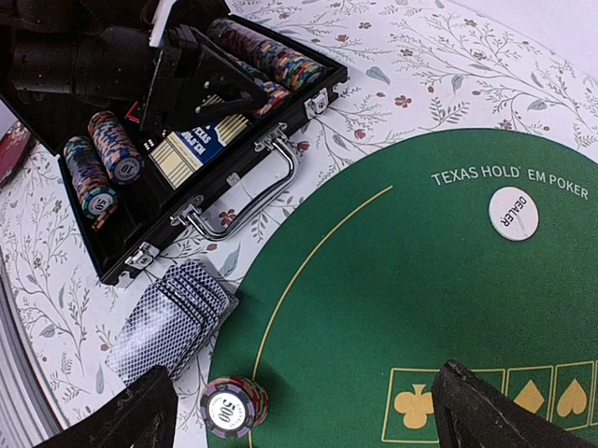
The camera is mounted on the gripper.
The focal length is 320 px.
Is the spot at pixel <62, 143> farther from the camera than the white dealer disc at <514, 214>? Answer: Yes.
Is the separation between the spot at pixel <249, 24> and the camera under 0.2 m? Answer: No.
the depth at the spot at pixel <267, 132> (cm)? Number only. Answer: 26.2
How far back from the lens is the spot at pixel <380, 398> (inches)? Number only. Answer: 7.7
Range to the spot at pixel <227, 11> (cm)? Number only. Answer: 34.7
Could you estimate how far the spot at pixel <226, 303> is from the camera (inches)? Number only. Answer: 8.7
